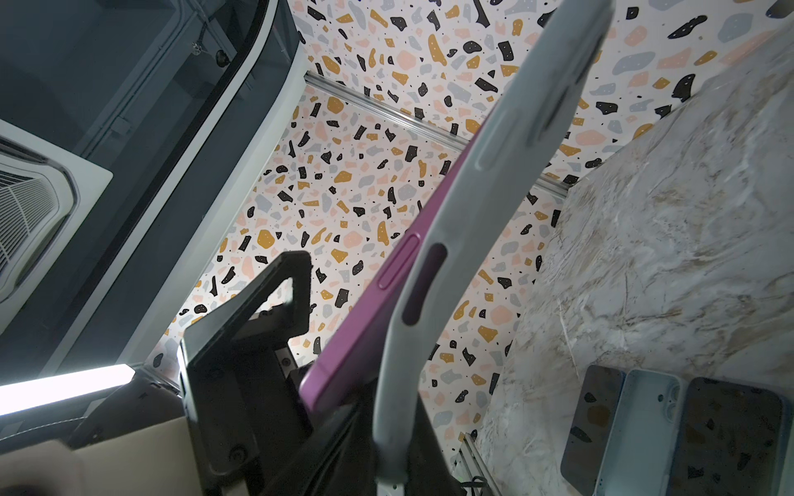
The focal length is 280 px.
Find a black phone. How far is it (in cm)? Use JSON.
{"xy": [599, 395], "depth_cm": 36.9}
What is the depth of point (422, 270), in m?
0.074
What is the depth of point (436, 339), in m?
0.080
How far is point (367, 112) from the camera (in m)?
0.988
